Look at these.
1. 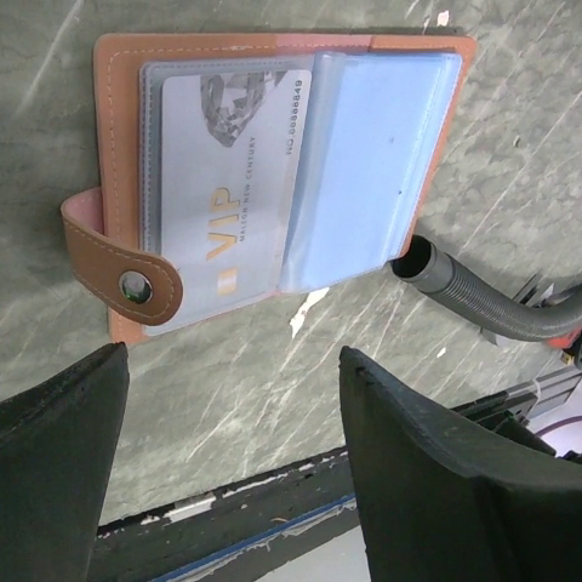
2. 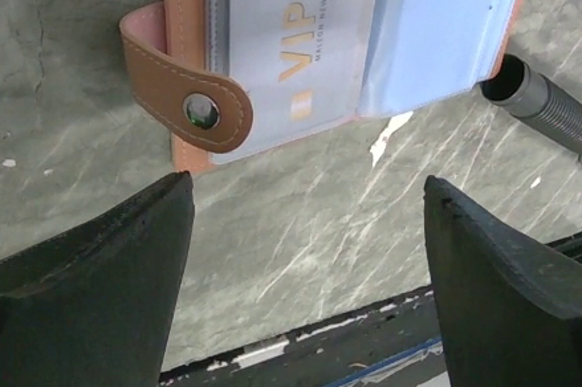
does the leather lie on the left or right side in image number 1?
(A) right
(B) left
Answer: B
